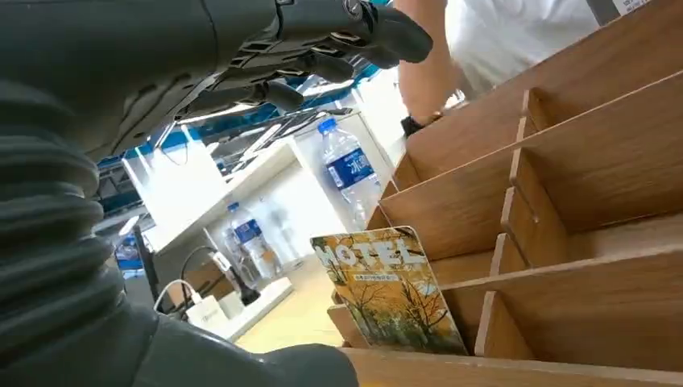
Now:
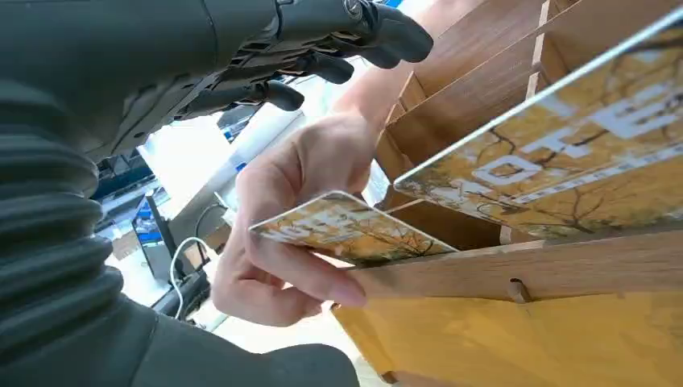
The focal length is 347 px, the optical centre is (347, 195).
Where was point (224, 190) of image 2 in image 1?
[213, 229]
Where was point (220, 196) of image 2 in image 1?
[209, 235]
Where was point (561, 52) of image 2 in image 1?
[536, 166]
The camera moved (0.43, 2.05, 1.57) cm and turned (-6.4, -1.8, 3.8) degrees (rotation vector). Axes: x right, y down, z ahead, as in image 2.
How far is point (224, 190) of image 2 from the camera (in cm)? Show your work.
Match in image 1: (213, 229)
Lens distortion: small
Corrected for the turn = (213, 229) rotated by (6.4, 1.8, -3.8) degrees = (227, 198)
Parallax in y = 198 - 190 = 8 px, too small to triangulate
Estimated depth ≈ 98.7 cm
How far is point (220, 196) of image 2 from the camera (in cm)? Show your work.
Match in image 1: (209, 235)
Lens distortion: small
Corrected for the turn = (209, 235) rotated by (6.4, 1.8, -3.8) degrees = (224, 204)
Parallax in y = 204 - 196 = 8 px, too small to triangulate
Estimated depth ≈ 101.4 cm
